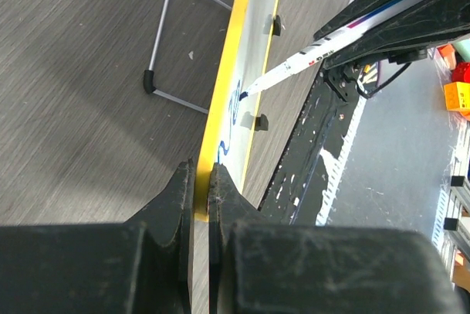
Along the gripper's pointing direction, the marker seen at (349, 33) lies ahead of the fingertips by 7.0 centimeters.
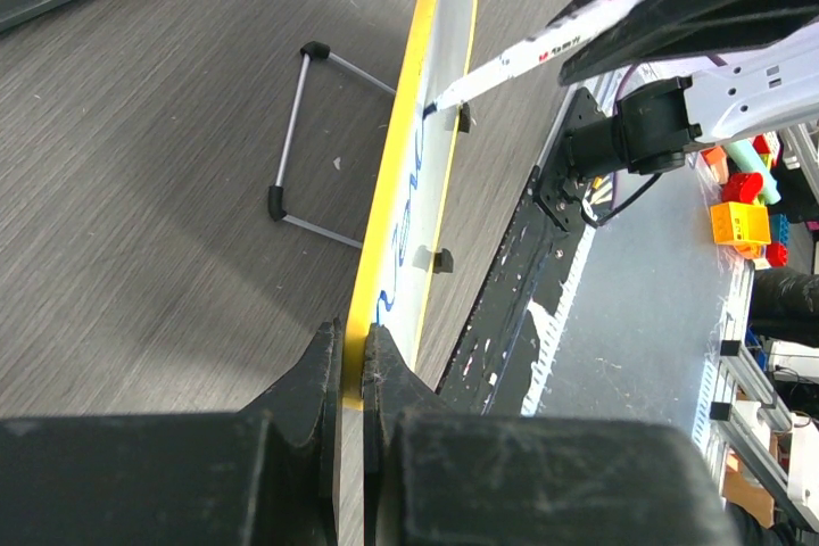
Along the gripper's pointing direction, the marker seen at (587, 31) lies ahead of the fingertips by 8.9 centimeters.
